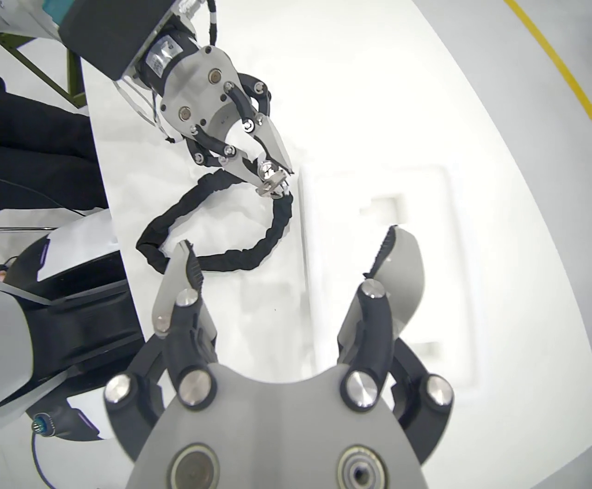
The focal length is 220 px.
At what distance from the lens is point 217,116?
0.609ft

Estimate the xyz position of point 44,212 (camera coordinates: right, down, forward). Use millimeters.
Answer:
(-897, -86, 793)

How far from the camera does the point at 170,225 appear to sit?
0.312m

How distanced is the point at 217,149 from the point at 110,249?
53.8 cm

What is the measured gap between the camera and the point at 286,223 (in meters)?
0.302

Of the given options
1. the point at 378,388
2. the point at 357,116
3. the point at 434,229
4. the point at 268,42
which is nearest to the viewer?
the point at 378,388

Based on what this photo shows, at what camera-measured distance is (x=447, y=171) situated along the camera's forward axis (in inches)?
10.47

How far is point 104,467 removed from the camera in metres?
0.796

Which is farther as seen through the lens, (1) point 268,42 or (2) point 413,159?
(1) point 268,42

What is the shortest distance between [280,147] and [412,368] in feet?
0.589

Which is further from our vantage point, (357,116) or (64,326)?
(64,326)

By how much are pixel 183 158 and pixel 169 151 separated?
26 mm

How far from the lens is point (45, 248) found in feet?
1.886

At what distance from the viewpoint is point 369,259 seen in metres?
0.266

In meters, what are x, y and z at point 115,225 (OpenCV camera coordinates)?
(-0.251, -0.015, 0.330)

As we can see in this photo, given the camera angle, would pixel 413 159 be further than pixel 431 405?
Yes

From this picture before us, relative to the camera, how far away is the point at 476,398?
229mm

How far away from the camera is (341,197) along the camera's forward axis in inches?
10.90

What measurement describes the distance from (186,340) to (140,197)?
0.333m

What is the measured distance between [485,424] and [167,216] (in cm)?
51.8

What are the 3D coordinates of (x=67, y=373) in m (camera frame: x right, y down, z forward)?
(-0.555, 0.359, 0.535)

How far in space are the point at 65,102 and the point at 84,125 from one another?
32.00 inches

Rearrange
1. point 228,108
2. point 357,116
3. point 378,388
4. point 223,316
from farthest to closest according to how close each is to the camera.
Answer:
1. point 357,116
2. point 223,316
3. point 228,108
4. point 378,388
